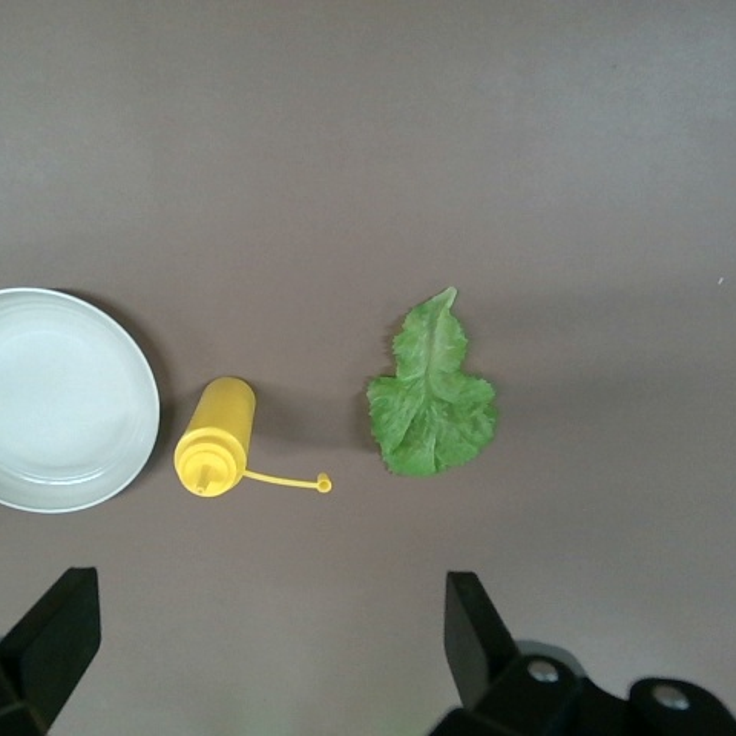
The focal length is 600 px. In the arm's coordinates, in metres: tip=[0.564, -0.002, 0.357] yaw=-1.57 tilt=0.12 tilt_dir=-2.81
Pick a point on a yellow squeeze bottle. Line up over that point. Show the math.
Yellow squeeze bottle: pixel (212, 448)
Where the gripper would land: (282, 342)
Gap right in the picture ~ -0.045 m
Gap up in the picture ~ -0.040 m
Picture right, in the arm's axes = (cos(yaw), sin(yaw)) = (cos(-1.57), sin(-1.57)) = (0.001, -1.000)
Picture up, in the arm's axes = (-sin(yaw), cos(yaw)) = (1.000, 0.001)
Move = gap right * picture right + gap up * picture up = -0.045 * (0.001, -1.000) + (-0.040) * (1.000, 0.001) = (-0.040, 0.045) m
Goal = tip + move = (0.564, -0.002) + (-0.040, 0.045) = (0.524, 0.043) m
Length of the move = sqrt((-0.040)**2 + 0.045**2) = 0.060 m
Lined up already (within 0.02 m)? 0.060 >= 0.02, so no
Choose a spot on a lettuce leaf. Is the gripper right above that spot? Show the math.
Lettuce leaf: pixel (433, 413)
Where the gripper would land: (282, 342)
Gap right in the picture ~ 0.132 m
Gap up in the picture ~ -0.063 m
Picture right, in the arm's axes = (cos(yaw), sin(yaw)) = (cos(-1.57), sin(-1.57)) = (0.001, -1.000)
Picture up, in the arm's axes = (-sin(yaw), cos(yaw)) = (1.000, 0.001)
Move = gap right * picture right + gap up * picture up = 0.132 * (0.001, -1.000) + (-0.063) * (1.000, 0.001) = (-0.063, -0.132) m
Goal = tip + move = (0.564, -0.002) + (-0.063, -0.132) = (0.501, -0.134) m
Length of the move = sqrt((-0.063)**2 + (-0.132)**2) = 0.146 m
Lined up (within 0.02 m)? 0.146 >= 0.02, so no
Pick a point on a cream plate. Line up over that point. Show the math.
Cream plate: pixel (39, 399)
Where the gripper would land: (282, 342)
Gap right in the picture ~ -0.212 m
Gap up in the picture ~ -0.046 m
Picture right, in the arm's axes = (cos(yaw), sin(yaw)) = (cos(-1.57), sin(-1.57)) = (0.001, -1.000)
Picture up, in the arm's axes = (-sin(yaw), cos(yaw)) = (1.000, 0.001)
Move = gap right * picture right + gap up * picture up = -0.212 * (0.001, -1.000) + (-0.046) * (1.000, 0.001) = (-0.046, 0.212) m
Goal = tip + move = (0.564, -0.002) + (-0.046, 0.212) = (0.518, 0.210) m
Length of the move = sqrt((-0.046)**2 + 0.212**2) = 0.217 m
Lined up already (within 0.02 m)? 0.217 >= 0.02, so no
